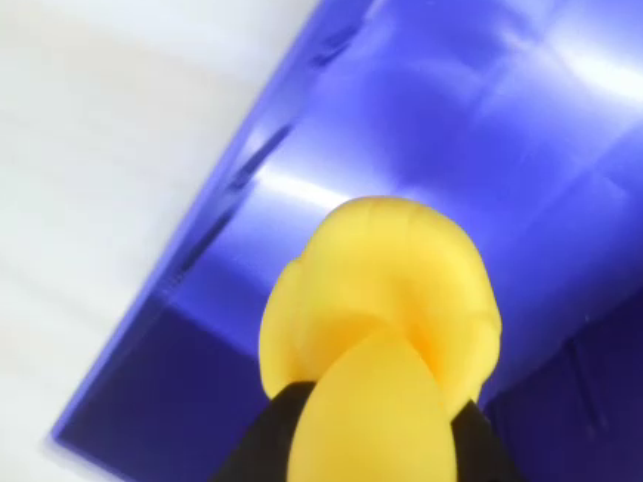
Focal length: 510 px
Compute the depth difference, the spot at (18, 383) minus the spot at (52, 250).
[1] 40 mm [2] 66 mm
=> 1
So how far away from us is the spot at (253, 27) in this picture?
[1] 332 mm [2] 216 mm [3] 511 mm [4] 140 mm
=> 4
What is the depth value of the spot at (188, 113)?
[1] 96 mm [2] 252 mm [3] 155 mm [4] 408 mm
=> 3
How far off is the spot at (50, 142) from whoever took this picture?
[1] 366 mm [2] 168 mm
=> 2
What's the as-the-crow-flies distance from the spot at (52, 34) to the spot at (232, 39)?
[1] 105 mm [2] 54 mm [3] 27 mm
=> 2
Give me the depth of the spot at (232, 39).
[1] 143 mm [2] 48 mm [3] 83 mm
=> 1
